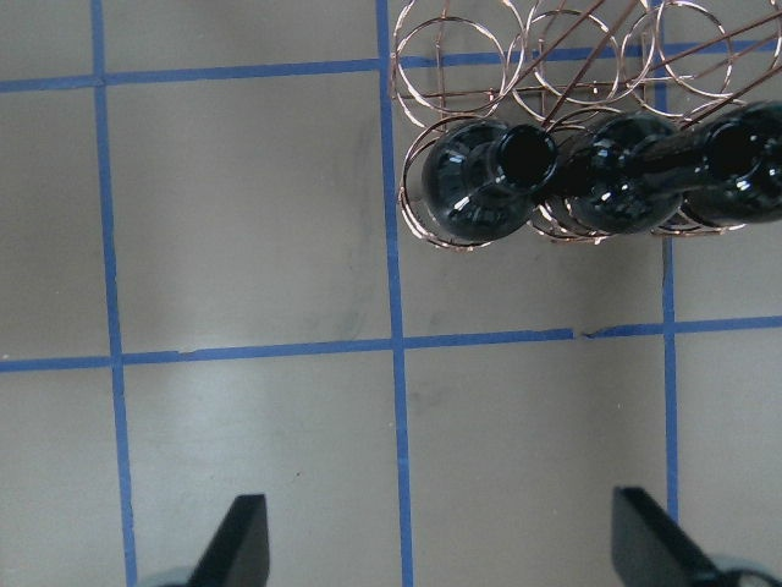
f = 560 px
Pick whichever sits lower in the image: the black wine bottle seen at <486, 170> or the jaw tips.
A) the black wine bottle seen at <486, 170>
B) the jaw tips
B)
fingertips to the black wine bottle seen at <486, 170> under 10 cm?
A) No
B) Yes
A)
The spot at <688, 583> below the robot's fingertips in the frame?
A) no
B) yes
B)
